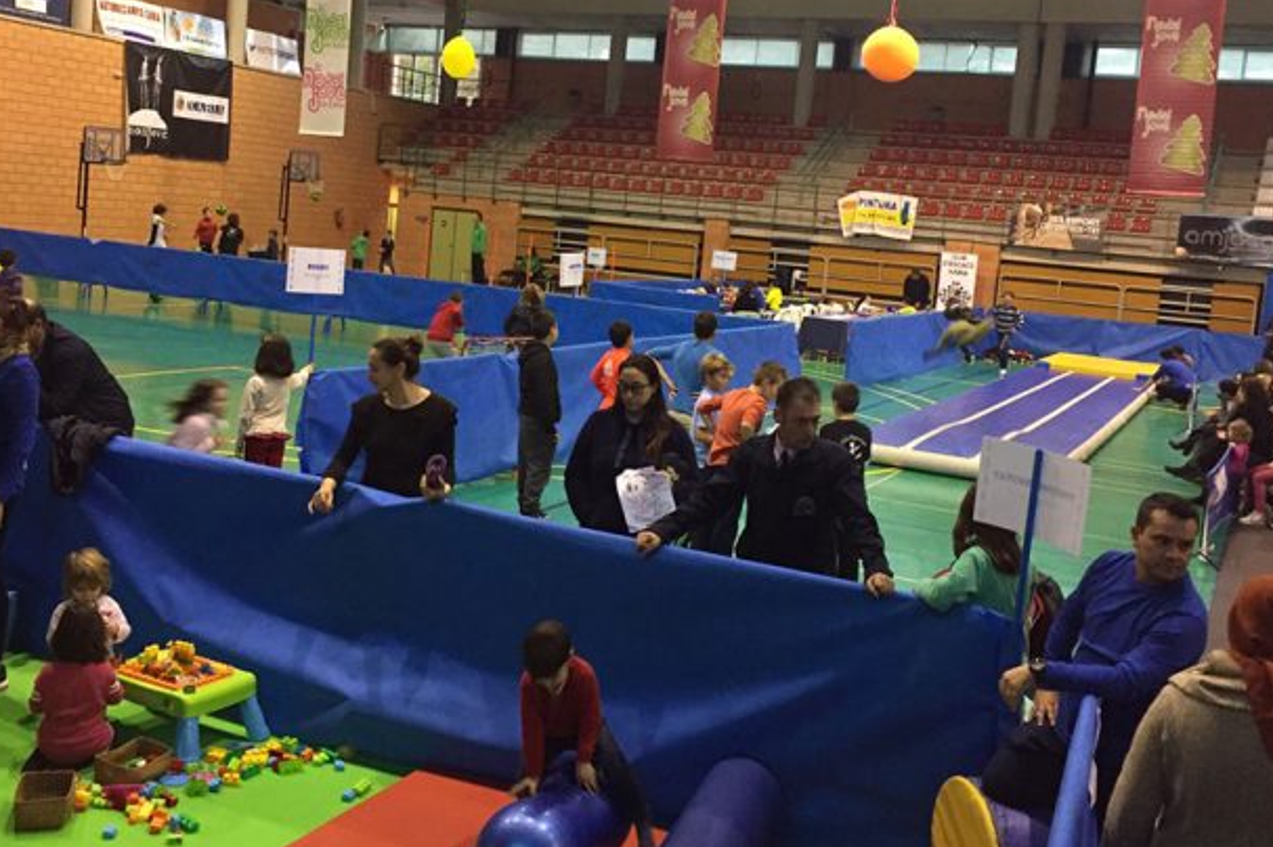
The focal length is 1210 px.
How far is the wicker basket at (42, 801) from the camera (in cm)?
421.9
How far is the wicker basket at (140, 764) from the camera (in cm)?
460.0
